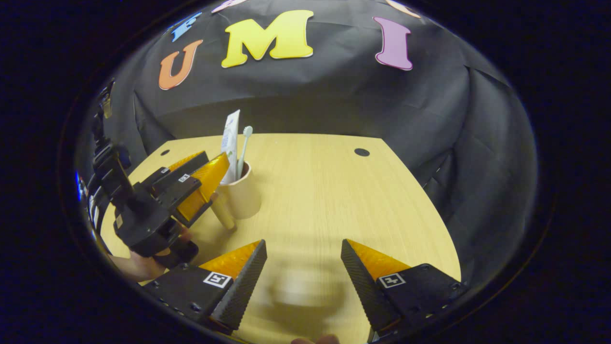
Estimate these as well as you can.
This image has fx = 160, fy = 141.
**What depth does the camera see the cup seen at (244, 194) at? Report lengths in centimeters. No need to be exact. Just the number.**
24

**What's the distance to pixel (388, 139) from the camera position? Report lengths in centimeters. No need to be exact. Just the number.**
59

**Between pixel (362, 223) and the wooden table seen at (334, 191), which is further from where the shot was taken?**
wooden table seen at (334, 191)

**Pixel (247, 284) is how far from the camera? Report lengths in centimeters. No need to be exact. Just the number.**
7

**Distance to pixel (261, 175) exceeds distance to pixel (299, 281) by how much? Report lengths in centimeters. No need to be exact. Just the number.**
21

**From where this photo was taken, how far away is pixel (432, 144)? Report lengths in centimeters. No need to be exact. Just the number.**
55

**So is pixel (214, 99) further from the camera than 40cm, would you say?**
Yes

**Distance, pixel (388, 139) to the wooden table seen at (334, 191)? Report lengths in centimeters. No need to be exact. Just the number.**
45

